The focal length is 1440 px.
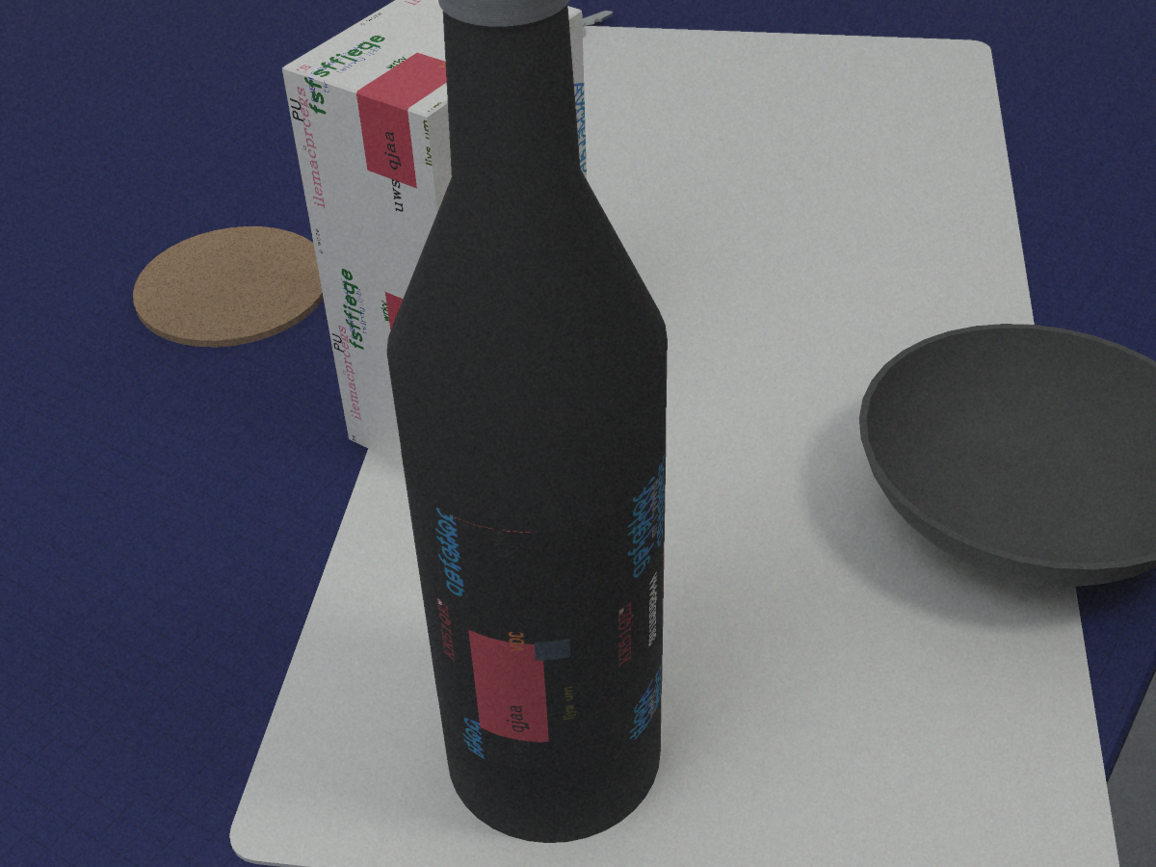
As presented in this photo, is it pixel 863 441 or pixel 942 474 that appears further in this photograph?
pixel 942 474

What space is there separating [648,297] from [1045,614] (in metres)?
0.257

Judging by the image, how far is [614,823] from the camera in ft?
1.610

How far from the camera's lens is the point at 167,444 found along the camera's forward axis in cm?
64.7

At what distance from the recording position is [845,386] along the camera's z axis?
660 mm

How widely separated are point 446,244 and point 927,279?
41.8 centimetres

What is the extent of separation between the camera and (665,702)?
53.0 cm

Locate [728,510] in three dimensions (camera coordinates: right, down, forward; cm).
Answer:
(6.3, 3.2, 60.3)

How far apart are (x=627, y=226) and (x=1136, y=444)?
28.4 centimetres

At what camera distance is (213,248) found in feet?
2.476

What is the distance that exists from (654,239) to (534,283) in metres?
0.409

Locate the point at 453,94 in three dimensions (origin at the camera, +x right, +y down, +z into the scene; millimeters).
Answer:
(-29, -78, 335)

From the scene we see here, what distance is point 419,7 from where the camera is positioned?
55.4 centimetres

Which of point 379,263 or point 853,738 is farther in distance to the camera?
point 379,263

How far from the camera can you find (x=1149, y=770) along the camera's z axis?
1.232 metres

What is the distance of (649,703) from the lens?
46.8cm
